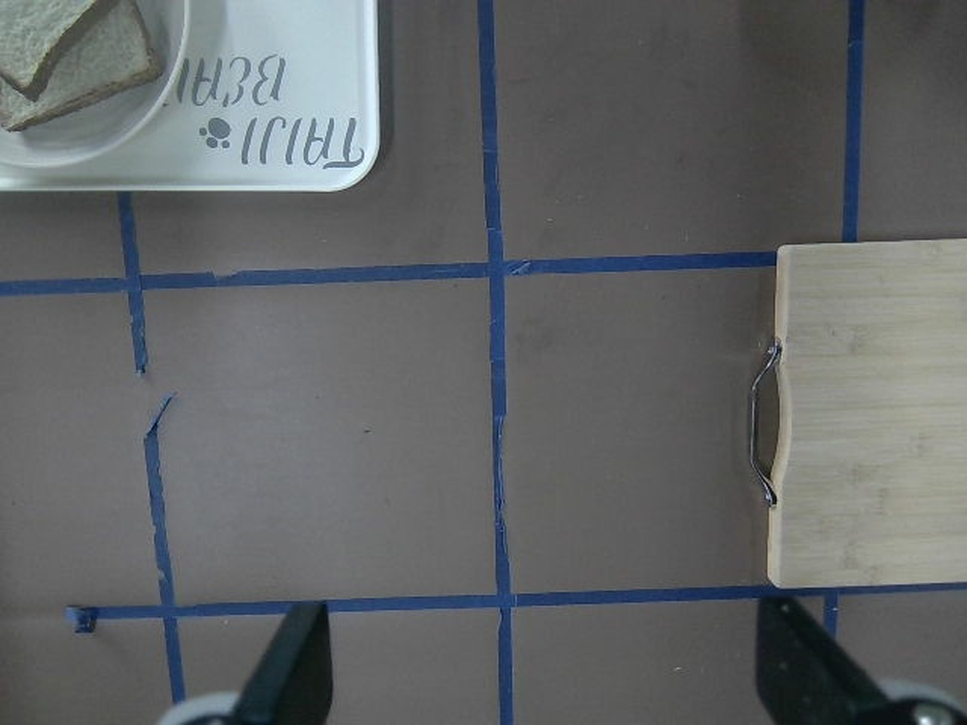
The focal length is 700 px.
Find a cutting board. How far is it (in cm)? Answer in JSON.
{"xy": [871, 316], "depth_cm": 46.1}
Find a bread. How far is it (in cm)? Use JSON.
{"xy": [112, 59], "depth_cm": 43.1}
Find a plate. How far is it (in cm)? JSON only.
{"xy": [85, 135], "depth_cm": 46.0}
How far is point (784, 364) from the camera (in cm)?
46.8
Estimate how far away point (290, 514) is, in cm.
49.6
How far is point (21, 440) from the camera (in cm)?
48.3
